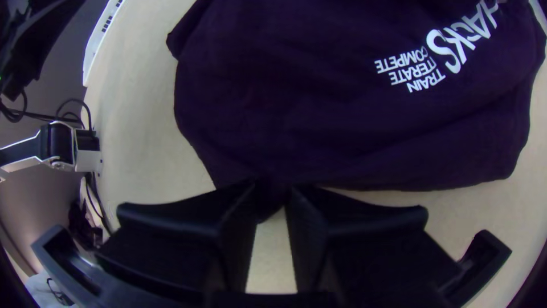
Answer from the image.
Input: How far is the spot at 360,52 from where the picture was taken? In inches, please.
Output: Maybe 3.7 inches.
Input: depth from camera for the t-shirt at 319,125
In inches, please.
Output: Looks like 4.1 inches.
Input: Checking: how far is the spot at 426,75 from my camera right now? In inches, please.
Output: Roughly 3.2 inches.
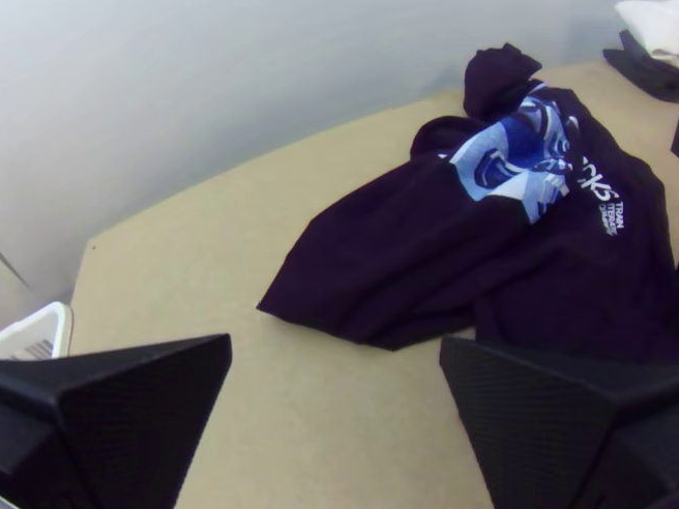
Input: How far is the spot at 284,341 from where the picture was taken? In inches, please.
Output: Maybe 11.1 inches.
Input: depth from camera for the spot at 316,304
In inches, please.
Output: Looks like 10.9 inches.
Input: Checking: how far is the spot at 390,420 from my camera right now? In inches, please.
Output: Roughly 8.8 inches.
